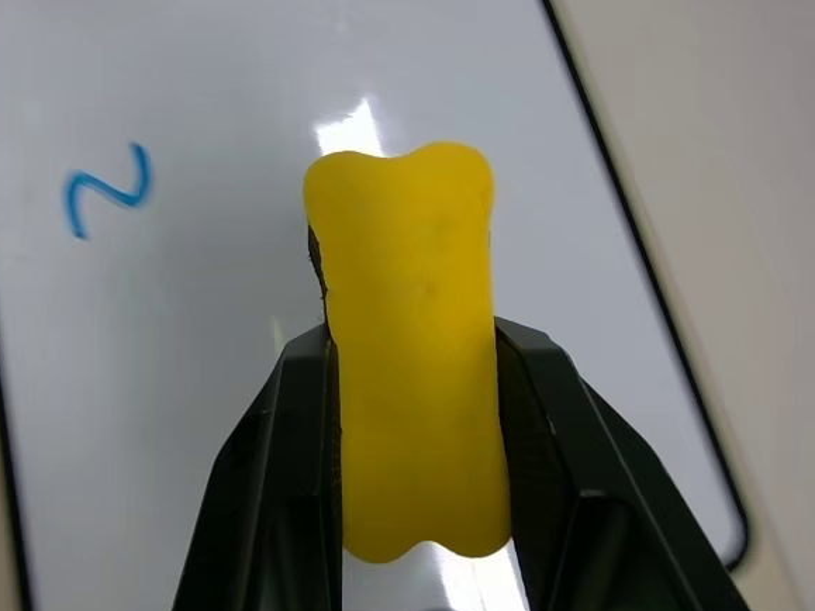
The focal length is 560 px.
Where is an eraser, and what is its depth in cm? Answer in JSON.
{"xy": [411, 363], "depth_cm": 8.4}
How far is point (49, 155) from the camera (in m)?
0.18
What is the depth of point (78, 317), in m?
0.18
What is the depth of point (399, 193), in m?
0.09
